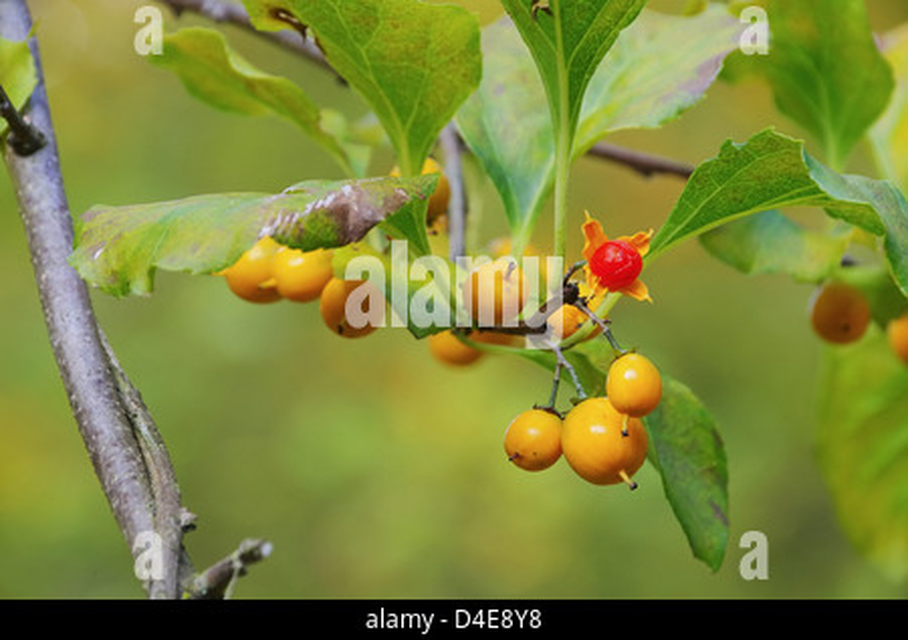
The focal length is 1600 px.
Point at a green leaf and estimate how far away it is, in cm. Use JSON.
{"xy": [233, 229], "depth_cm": 16.1}
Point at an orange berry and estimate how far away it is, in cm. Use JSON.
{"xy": [604, 443], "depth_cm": 16.6}
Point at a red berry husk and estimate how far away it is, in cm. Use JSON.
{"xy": [616, 265], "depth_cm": 17.5}
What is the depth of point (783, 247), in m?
0.213
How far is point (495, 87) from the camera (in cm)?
21.7
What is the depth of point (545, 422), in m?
0.172
